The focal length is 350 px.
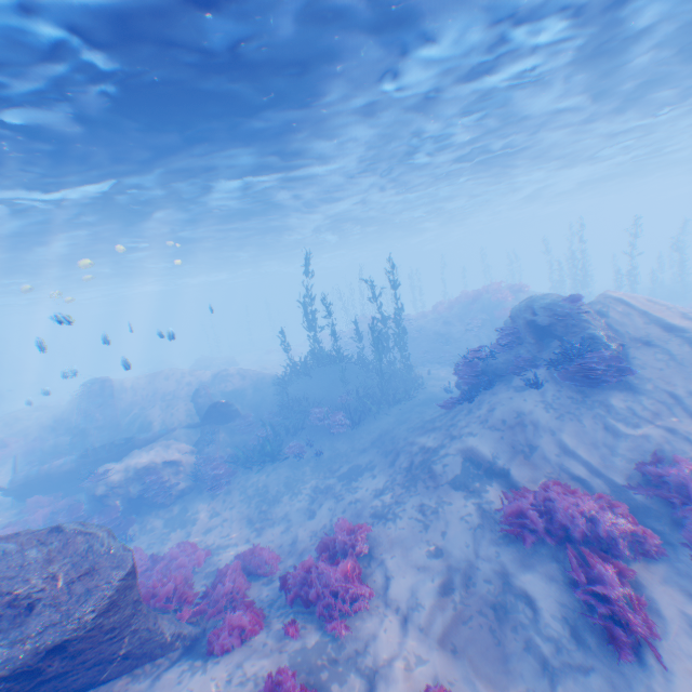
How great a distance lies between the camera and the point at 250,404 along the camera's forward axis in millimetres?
20625

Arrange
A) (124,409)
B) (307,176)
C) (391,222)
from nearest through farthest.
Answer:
(307,176) < (124,409) < (391,222)

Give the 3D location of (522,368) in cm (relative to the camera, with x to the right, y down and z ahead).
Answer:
(590, 74, 1155)

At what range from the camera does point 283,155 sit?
1562 cm

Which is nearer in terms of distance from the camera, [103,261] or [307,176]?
[307,176]

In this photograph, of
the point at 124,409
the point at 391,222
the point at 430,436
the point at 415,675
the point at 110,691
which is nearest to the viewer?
the point at 415,675

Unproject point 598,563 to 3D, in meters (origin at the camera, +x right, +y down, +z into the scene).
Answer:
(4.47, 3.86, 6.13)

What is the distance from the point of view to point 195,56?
345 inches

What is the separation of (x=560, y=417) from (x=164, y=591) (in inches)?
425

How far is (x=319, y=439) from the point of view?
16797 mm

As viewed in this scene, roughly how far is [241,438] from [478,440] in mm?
12769

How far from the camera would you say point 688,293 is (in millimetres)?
32219

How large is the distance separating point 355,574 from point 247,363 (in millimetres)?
35603

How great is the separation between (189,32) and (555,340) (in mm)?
13216

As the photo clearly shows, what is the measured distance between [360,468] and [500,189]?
30530mm

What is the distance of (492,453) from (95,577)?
929 cm

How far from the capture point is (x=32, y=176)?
1320 centimetres

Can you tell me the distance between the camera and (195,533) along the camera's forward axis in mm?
13453

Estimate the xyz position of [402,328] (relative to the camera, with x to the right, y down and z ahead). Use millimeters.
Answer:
(3184, -1001, 19406)

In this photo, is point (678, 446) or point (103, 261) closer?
point (678, 446)

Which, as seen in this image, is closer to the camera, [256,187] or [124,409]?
[256,187]

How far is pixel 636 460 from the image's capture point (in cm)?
805

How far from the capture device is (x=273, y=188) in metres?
19.8
